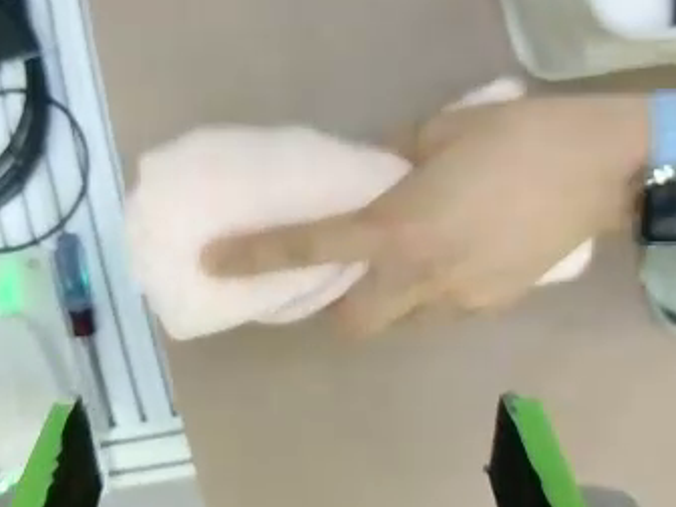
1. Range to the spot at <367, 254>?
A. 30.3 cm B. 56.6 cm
A
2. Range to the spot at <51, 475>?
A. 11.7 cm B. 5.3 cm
A
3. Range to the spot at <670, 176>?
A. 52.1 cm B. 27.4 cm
B
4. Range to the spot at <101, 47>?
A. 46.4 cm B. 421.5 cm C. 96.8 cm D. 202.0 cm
A
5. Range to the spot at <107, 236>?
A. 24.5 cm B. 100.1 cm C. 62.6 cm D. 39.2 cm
C
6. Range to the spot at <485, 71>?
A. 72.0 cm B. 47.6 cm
B
